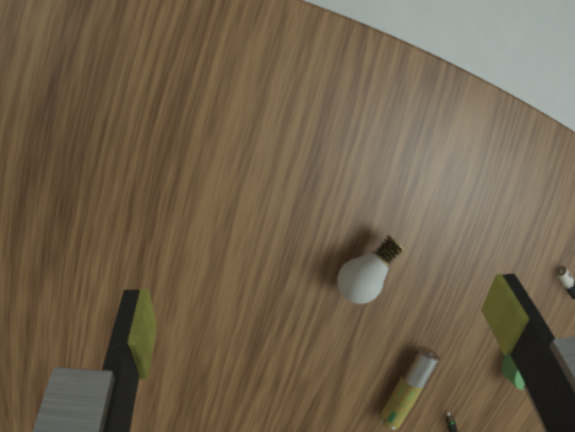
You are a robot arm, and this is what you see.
**Question:** Camera distance of the battery at pixel (x=408, y=387) (centimeters)? No need to be exact.
**Answer:** Relative to the camera, the battery at pixel (x=408, y=387) sits at a depth of 29 cm.

**Question:** Could you work out the distance between the bulb at pixel (x=368, y=273) and the battery at pixel (x=408, y=387) (centimeters)? No need to be exact.
**Answer:** distance from the bulb at pixel (x=368, y=273) to the battery at pixel (x=408, y=387) is roughly 11 cm

**Question:** How far off is point (x=215, y=271) from point (x=441, y=15) (centimeters)? No need to be exact.
**Answer:** The segment joining point (x=441, y=15) and point (x=215, y=271) has a length of 99 cm.

**Question:** Could you estimate how far point (x=45, y=311) is from the camera (centimeters)? No need to be exact.
**Answer:** The distance from the camera to point (x=45, y=311) is 22 cm.

**Question:** I want to know how far point (x=415, y=309) is from point (x=294, y=346). Report lengths in centimeters. No need to be exact.
**Answer:** Measured point to point, point (x=415, y=309) and point (x=294, y=346) are 9 cm apart.

